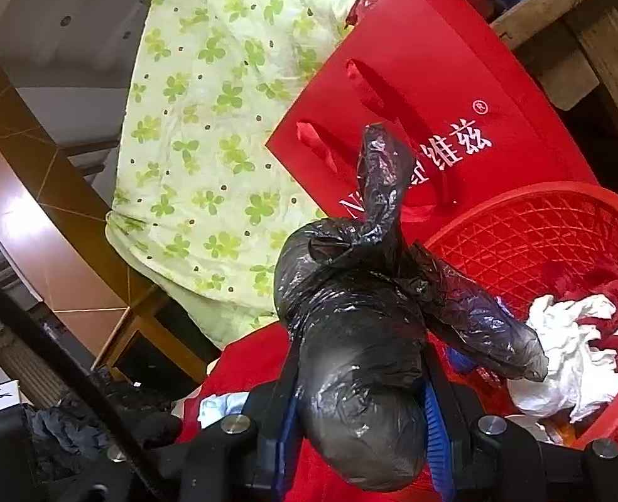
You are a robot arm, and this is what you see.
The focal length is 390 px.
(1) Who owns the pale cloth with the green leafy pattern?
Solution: I can't tell from the photo who owns that cloth.
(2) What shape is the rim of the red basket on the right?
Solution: The basket's rim is rounded.
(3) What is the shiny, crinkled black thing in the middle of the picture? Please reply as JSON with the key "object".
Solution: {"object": "plastic bag"}
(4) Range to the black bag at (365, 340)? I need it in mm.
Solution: 102
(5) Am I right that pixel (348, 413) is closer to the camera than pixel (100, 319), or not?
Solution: Yes
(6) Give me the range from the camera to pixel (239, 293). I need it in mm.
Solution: 1230
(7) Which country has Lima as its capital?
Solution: Peru
